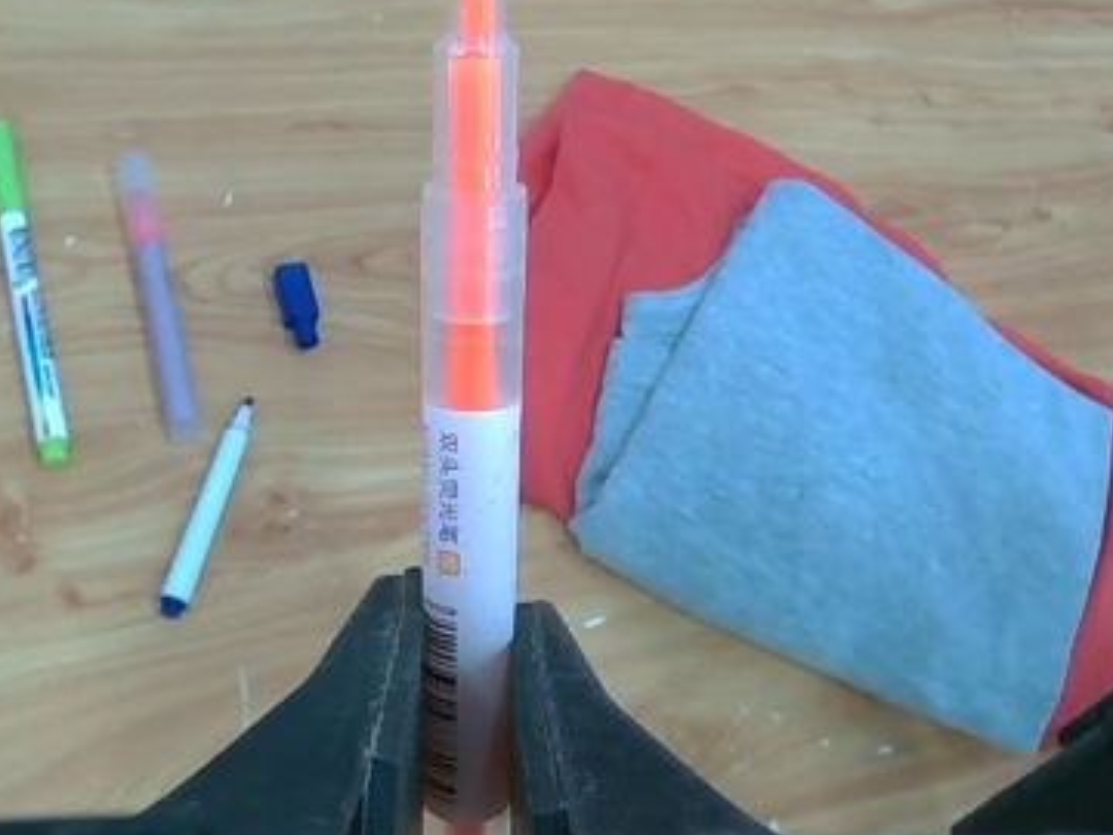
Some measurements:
Input: Would a 10 cm slot accommodate the cloth seen at [817, 471] widthwise?
1: Yes 2: No
Output: 2: No
Input: depth from camera for the cloth seen at [817, 471]
1: 22.3 cm 2: 10.8 cm 3: 5.2 cm 4: 46.3 cm
Output: 4: 46.3 cm
Input: what's the real distance the blue pen cap seen at [295, 292] to the orange pen seen at [474, 199]
1: 171.4 cm 2: 101.6 cm 3: 60.3 cm 4: 35.7 cm
Output: 4: 35.7 cm
